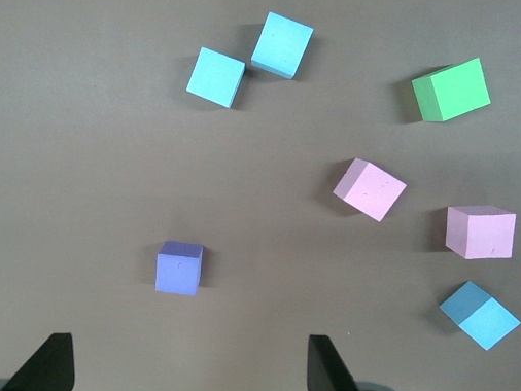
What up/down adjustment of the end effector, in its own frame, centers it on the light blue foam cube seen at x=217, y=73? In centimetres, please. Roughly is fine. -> 20 centimetres up
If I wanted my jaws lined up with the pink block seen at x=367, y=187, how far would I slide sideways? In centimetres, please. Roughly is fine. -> 21 centimetres right
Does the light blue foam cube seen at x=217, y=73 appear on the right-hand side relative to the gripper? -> yes
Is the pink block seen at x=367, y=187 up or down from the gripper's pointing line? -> up
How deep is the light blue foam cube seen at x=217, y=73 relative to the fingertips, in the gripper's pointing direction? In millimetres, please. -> 371 millimetres
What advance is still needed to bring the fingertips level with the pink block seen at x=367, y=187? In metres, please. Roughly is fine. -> 0.37 metres
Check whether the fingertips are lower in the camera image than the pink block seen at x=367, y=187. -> yes
